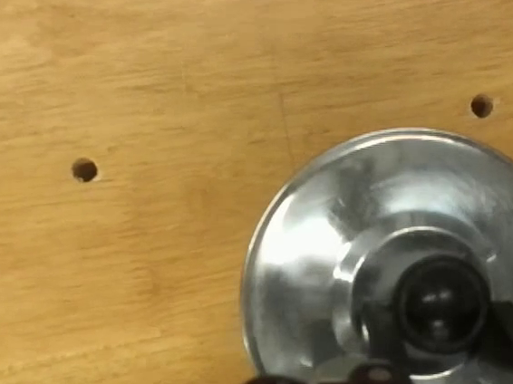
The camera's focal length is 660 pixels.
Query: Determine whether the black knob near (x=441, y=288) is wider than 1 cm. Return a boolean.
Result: True
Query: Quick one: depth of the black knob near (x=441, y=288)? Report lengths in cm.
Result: 17.1 cm.
